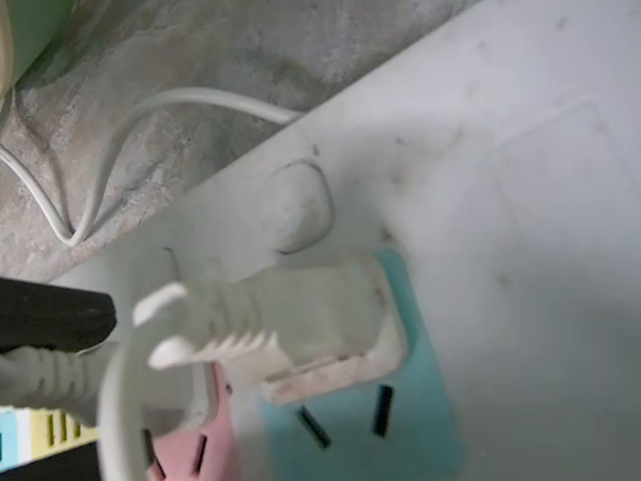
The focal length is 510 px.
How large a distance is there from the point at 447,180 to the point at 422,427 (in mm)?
39

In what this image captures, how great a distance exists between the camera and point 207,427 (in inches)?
4.26

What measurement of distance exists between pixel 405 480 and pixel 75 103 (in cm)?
19.8

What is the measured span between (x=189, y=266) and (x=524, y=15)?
8.0cm

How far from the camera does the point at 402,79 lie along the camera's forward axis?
10.3 centimetres

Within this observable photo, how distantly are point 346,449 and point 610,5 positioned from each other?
3.05 inches

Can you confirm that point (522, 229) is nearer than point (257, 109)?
Yes

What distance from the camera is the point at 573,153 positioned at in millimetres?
82

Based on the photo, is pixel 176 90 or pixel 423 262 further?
pixel 176 90

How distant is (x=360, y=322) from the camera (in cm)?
9.3

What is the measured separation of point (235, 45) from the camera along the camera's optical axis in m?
0.166

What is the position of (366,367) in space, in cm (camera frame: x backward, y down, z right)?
(-9.3, 2.1, 0.7)

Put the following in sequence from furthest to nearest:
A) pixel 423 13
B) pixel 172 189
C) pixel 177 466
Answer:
pixel 172 189
pixel 423 13
pixel 177 466

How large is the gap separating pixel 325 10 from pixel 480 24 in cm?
6.5

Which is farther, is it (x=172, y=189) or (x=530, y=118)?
(x=172, y=189)

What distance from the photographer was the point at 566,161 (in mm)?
83

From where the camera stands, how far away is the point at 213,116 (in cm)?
16.5

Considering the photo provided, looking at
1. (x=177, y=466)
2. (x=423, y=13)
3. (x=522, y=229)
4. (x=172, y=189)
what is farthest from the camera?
(x=172, y=189)

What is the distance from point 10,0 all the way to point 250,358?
14.7 centimetres

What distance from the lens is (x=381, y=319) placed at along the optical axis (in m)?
0.095

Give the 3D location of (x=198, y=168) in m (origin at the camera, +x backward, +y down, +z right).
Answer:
(-0.164, -0.023, -0.040)

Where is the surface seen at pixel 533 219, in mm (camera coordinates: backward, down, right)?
(-84, -3, 29)

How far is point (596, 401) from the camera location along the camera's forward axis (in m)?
0.084
